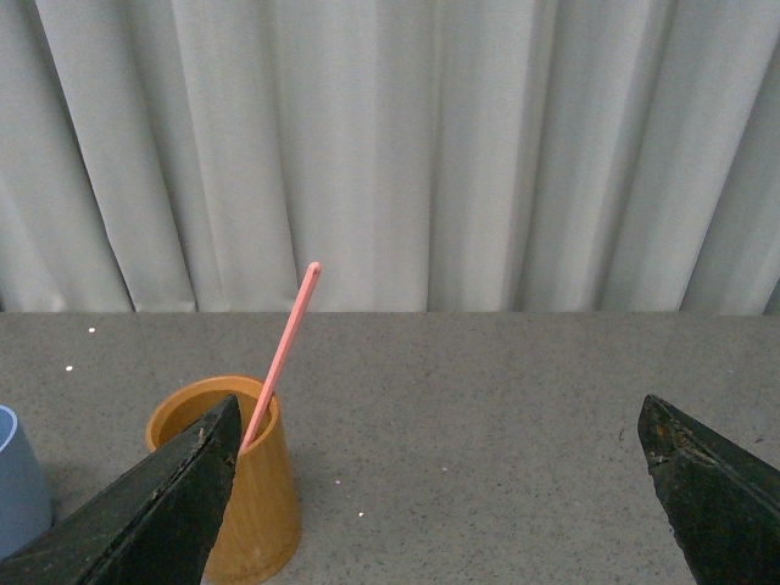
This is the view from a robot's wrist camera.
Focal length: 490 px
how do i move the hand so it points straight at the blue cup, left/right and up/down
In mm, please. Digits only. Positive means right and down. [-278, 237]
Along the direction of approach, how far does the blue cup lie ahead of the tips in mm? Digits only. 156
